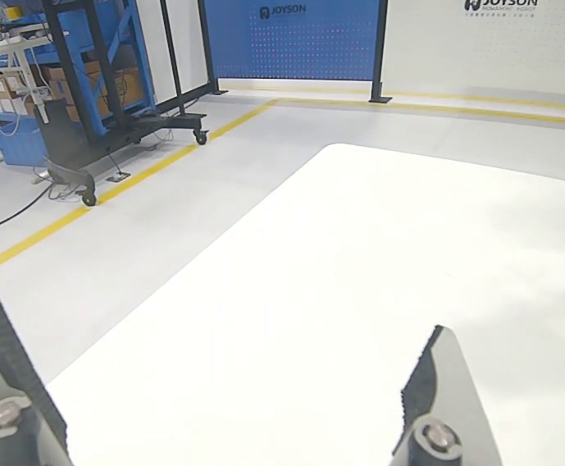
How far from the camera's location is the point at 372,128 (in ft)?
9.272

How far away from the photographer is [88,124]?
243.0 cm

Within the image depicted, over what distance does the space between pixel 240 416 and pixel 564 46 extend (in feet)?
10.336

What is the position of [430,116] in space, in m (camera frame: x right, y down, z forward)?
(0.980, -0.762, 2.946)

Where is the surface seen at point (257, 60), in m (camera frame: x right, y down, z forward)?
(-0.220, -1.450, 3.627)

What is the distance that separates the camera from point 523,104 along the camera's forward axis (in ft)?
9.595

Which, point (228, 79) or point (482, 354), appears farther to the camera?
point (228, 79)

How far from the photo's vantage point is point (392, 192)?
0.675 metres

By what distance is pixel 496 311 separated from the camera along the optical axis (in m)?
0.437

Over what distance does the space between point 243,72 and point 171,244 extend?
2.542 meters

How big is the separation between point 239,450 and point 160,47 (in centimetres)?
347.5

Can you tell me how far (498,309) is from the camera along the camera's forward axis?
0.440 metres

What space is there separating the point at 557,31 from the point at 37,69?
10.163ft

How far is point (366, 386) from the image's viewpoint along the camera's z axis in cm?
34.8

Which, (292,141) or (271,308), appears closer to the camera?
(271,308)

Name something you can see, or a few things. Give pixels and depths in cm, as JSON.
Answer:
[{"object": "bare table", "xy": [462, 262], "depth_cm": 51.1}]

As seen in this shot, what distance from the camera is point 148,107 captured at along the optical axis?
320.3 cm

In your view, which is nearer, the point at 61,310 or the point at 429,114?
the point at 61,310
